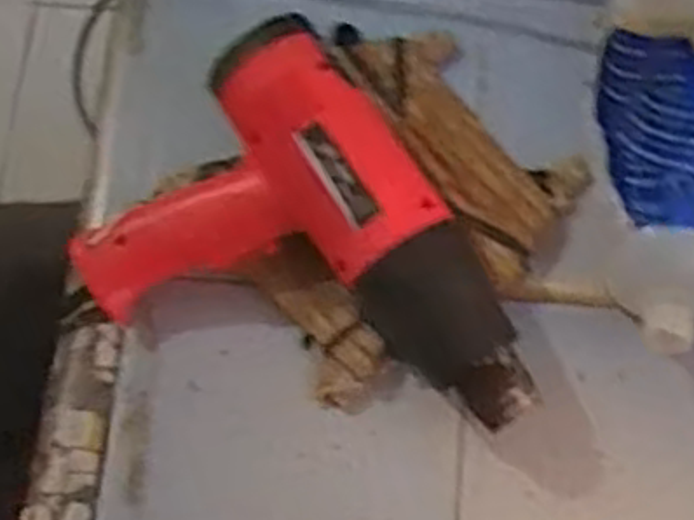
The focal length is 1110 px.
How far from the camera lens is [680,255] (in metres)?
0.604

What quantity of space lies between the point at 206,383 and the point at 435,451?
13.8 centimetres

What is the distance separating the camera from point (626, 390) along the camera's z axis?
2.086 ft

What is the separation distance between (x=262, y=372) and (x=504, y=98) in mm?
238

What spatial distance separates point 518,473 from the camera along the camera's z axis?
0.617m

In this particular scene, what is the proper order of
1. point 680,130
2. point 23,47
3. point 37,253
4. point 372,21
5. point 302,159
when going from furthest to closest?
point 23,47
point 37,253
point 372,21
point 680,130
point 302,159

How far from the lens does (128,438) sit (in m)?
0.637

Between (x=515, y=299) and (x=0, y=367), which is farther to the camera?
(x=0, y=367)

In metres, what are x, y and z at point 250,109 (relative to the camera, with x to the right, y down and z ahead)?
(-0.052, -0.082, 0.616)

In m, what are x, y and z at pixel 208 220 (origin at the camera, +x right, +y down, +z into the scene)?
(-0.078, -0.022, 0.635)

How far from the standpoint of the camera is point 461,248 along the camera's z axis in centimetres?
58.9

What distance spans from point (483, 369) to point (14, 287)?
128.0 cm

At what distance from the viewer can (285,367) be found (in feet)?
2.123

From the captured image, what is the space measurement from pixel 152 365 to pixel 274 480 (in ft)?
0.325

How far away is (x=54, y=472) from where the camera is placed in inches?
24.72

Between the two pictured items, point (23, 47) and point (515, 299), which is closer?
point (515, 299)

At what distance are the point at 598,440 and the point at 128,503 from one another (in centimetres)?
26.9

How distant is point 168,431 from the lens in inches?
25.15

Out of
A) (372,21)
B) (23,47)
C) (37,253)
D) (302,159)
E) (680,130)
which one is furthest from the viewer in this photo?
(23,47)

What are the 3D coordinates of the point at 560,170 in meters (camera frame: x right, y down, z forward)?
(0.131, -0.055, 0.679)

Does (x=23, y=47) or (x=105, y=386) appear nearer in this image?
(x=105, y=386)

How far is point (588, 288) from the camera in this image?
64.2 cm

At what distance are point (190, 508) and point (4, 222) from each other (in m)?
1.107
